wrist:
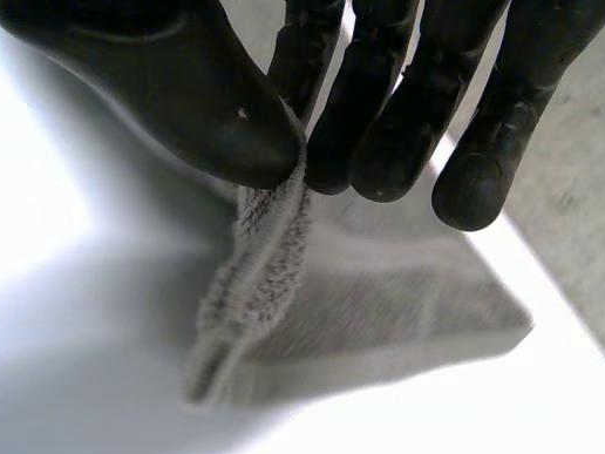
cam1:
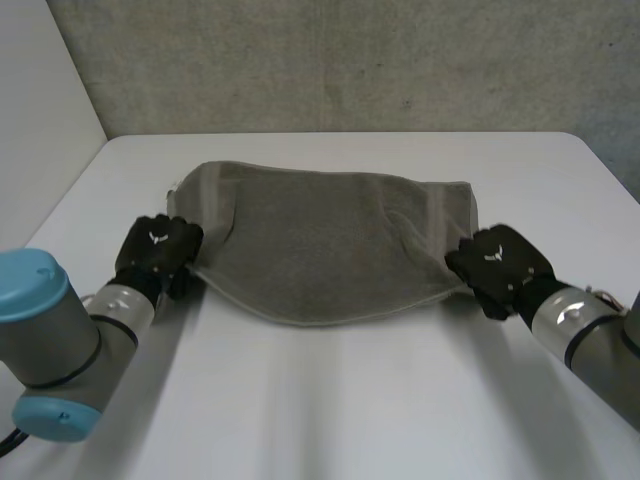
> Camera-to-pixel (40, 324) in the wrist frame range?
roughly 155 millimeters
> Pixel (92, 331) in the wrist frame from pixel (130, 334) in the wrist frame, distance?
roughly 13 millimeters
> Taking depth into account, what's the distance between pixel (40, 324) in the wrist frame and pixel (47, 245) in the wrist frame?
roughly 31 millimeters
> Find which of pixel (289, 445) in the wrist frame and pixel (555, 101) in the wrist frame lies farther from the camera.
pixel (555, 101) in the wrist frame
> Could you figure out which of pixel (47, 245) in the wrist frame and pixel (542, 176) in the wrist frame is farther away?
pixel (542, 176) in the wrist frame
